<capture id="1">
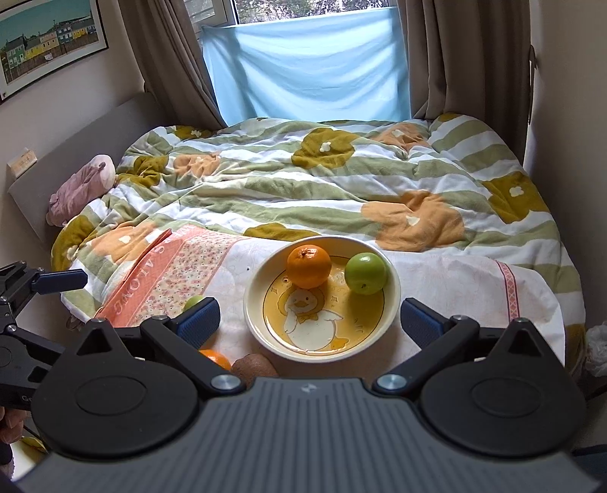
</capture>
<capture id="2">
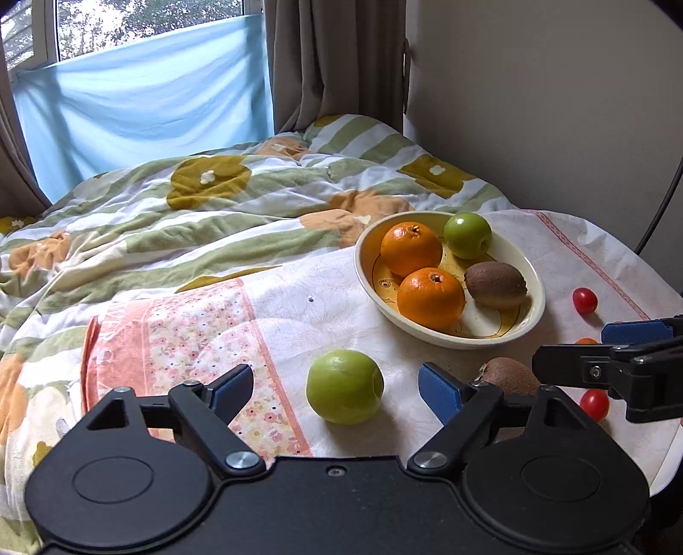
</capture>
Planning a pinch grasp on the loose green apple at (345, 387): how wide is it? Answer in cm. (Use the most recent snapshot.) 5.2 cm
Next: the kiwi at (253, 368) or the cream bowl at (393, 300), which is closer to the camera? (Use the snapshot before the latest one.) The kiwi, by the look of it.
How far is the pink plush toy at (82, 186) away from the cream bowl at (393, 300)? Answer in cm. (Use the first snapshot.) Roughly 129.9 cm in a straight line.
